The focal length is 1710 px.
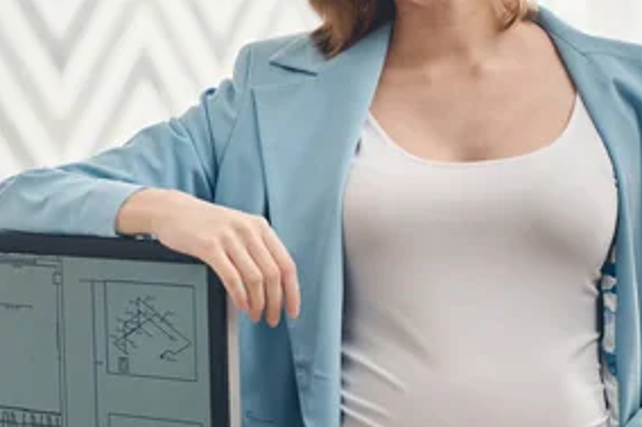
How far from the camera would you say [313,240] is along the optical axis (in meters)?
1.55

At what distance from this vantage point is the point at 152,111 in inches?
137

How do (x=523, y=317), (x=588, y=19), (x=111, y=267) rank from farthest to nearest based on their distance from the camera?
1. (x=588, y=19)
2. (x=523, y=317)
3. (x=111, y=267)

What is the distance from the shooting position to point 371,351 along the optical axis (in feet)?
5.11

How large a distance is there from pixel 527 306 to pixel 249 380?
0.86 feet

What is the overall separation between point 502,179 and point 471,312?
0.12m

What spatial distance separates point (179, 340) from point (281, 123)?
413 millimetres

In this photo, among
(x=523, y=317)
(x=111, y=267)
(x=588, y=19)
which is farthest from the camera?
(x=588, y=19)

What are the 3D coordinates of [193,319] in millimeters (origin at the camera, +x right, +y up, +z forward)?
(-93, -78, 1246)

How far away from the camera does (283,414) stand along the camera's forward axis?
1.56 metres

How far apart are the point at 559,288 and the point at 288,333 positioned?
9.7 inches

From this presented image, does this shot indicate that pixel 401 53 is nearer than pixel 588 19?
Yes

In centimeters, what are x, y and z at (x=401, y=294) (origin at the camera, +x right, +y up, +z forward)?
(7, -7, 154)

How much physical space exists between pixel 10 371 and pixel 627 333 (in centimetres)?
57

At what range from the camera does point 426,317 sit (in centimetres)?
153

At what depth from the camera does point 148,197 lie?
1.40 m

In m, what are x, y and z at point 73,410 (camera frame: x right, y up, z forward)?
(-0.19, -0.15, 1.31)

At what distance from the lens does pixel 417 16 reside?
1.65m

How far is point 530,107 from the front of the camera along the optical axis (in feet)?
5.24

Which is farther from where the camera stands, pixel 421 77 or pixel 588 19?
pixel 588 19

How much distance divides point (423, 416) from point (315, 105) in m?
0.31

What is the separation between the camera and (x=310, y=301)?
154 cm

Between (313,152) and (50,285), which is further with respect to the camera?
(313,152)
